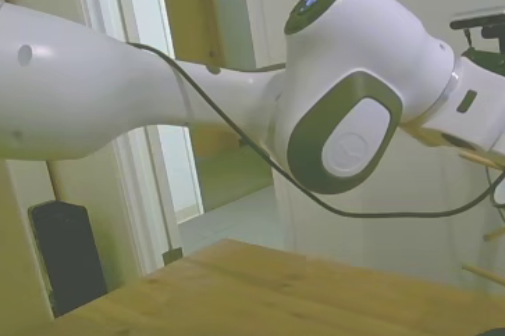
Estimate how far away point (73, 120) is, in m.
0.375
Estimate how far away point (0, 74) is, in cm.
34.7
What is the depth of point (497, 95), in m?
0.452
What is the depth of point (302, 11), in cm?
44.9
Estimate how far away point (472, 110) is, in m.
0.462
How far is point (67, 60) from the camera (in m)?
0.366
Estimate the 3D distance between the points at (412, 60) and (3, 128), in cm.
30.9
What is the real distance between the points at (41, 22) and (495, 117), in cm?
34.8
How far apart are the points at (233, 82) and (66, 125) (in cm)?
19.0
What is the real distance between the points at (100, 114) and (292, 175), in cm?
16.0
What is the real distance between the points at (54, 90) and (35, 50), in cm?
2.8
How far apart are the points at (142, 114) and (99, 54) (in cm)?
9.3
